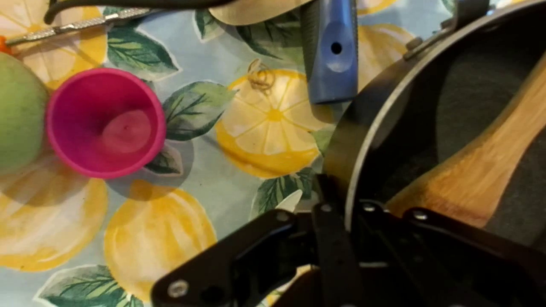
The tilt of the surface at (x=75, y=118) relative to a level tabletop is 69 deg.
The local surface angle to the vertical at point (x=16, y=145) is 17 deg.
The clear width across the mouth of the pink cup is 53 millimetres.
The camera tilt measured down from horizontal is 84 deg.
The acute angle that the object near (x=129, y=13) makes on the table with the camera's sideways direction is 18 deg.
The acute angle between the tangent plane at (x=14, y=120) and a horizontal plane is 60 deg.
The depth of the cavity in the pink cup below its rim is 32 millimetres.
